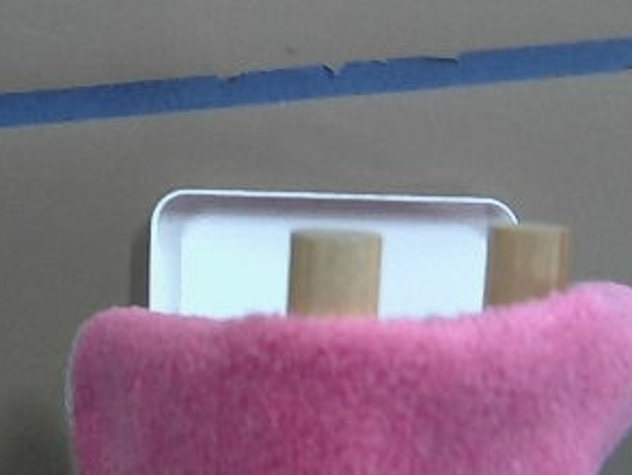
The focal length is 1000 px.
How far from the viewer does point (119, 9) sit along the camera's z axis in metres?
0.289

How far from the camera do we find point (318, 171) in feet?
0.978

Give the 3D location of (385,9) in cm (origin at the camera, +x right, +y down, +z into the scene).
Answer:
(2.0, -6.6, 29.8)

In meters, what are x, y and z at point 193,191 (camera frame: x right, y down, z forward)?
(-0.035, -0.013, 0.288)

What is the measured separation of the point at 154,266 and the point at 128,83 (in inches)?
2.13

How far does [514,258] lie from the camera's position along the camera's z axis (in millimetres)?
193

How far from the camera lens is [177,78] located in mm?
292

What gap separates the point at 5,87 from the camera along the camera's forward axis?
28.6cm

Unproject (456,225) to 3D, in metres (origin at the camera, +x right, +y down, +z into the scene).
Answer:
(0.041, -0.003, 0.303)

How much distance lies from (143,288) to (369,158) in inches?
3.03

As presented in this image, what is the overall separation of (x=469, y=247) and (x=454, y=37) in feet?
0.201

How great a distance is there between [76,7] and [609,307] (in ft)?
0.576

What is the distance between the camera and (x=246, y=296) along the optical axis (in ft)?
0.976

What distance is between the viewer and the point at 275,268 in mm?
298

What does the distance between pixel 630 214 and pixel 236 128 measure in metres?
0.120

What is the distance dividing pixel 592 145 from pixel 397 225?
0.202 feet

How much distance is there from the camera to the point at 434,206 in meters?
0.302

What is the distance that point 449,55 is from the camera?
301mm
